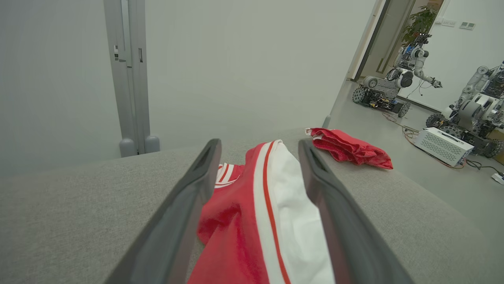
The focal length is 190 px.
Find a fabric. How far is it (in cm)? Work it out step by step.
Pixel: (347, 148)
Edges: (305, 130), (390, 169)
Size in pixels = √((390 − 305)² + (169 − 130)²) = 94 px
Actual size ≈ 21.7 cm
Distance = focal length × actual size / size in pixels = 190 × 21.7 / 94 = 43.9 cm
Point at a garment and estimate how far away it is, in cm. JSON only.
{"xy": [261, 236], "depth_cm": 12.7}
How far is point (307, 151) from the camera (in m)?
0.094
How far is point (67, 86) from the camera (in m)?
0.436
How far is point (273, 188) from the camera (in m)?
0.150
